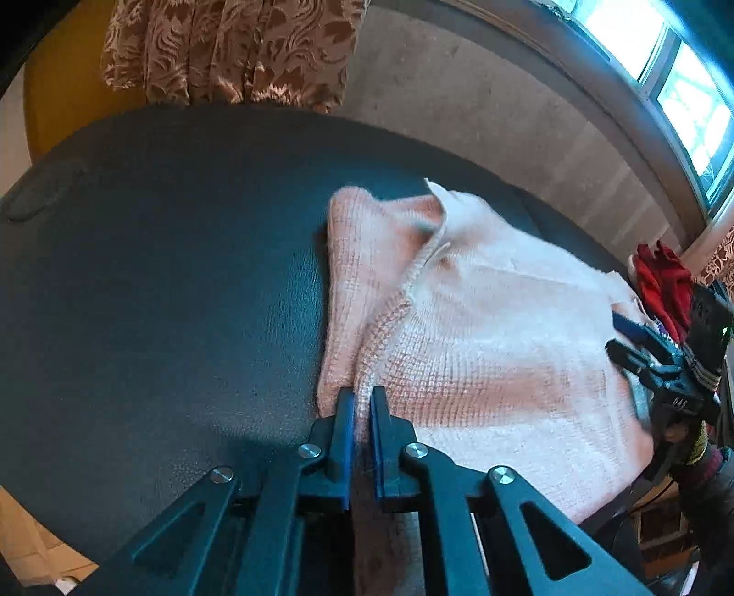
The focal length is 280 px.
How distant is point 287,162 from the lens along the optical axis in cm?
26.0

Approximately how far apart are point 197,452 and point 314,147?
32.8 cm

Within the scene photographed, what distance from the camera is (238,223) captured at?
0.188m

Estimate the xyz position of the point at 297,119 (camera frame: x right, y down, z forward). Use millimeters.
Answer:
(-98, -297, 344)

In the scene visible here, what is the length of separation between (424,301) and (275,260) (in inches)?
3.86

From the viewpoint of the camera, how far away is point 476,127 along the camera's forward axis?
473 millimetres

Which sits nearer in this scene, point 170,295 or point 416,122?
point 170,295

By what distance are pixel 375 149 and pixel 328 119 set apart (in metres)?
0.119

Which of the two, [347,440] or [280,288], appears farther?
[280,288]

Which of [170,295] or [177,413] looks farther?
[170,295]

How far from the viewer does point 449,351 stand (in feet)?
0.450

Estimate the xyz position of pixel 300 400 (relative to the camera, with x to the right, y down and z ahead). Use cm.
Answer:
(-3.0, 4.1, 13.2)

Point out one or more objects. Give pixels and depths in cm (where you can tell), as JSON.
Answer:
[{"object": "red garment", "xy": [661, 280]}, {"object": "black padded worktop", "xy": [161, 298], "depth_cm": 13.6}, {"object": "pink knitted sweater", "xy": [482, 330], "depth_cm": 15.2}]

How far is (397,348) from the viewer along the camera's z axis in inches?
5.21

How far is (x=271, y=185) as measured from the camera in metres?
0.227

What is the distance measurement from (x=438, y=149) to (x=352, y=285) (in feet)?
1.305

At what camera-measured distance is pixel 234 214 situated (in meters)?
0.193

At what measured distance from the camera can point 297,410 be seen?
0.424 feet
